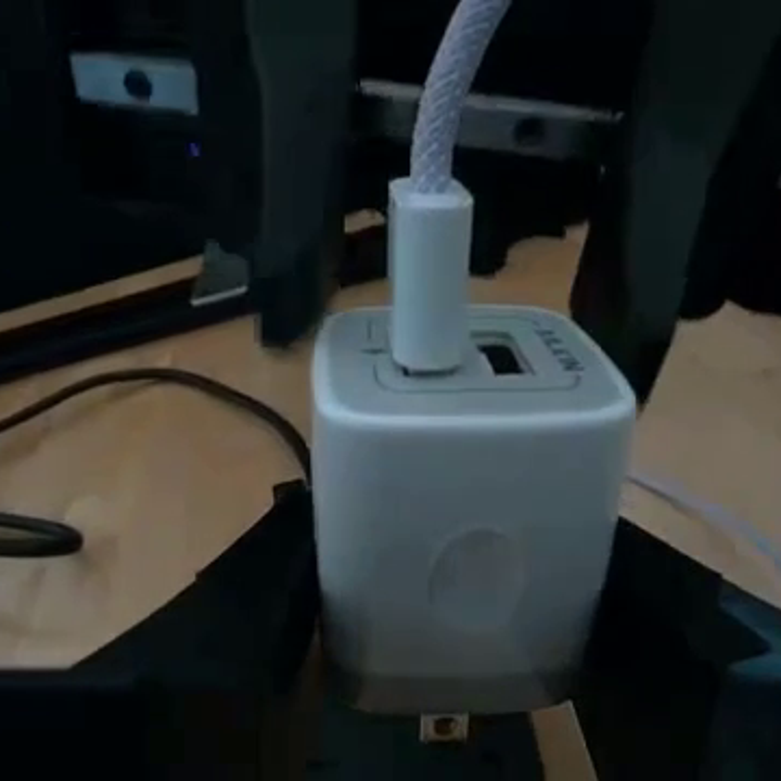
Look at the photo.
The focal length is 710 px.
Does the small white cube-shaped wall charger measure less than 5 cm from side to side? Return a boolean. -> True
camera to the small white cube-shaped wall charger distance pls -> The photo places the small white cube-shaped wall charger at a depth of 6.9 cm.
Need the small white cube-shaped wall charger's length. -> Along its longest axis, the small white cube-shaped wall charger measures 4.7 cm.
